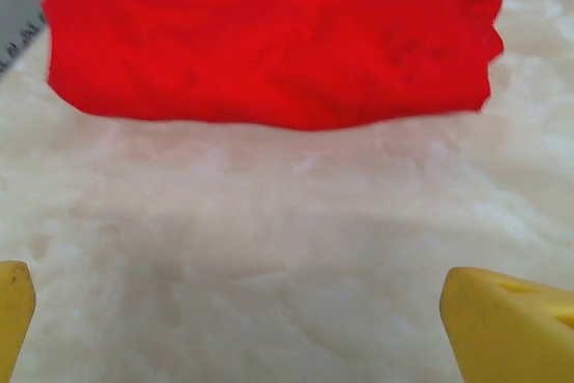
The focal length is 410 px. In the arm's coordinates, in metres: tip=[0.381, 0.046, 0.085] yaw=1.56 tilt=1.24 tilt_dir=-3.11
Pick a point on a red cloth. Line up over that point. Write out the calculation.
Red cloth: at (343, 33)
Where the gripper would land: (259, 375)
Error right in the picture ≈ 0.048 m
Error up in the picture ≈ 0.131 m
Picture right, in the arm's axes = (cos(yaw), sin(yaw)) = (cos(1.56), sin(1.56)) = (0.011, 1.000)
Picture up, in the arm's axes = (-sin(yaw), cos(yaw)) = (-1.000, 0.011)
Move = error right * picture right + error up * picture up = 0.048 * (0.011, 1.000) + 0.131 * (-1.000, 0.011) = (-0.130, 0.049) m
New position = tip + move = (0.381, 0.046) + (-0.130, 0.049) = (0.251, 0.095) m
Length of the move = sqrt((-0.130)^2 + 0.049^2) = 0.139 m
Already lined up (within 0.02 m)? 0.139 >= 0.02, so no
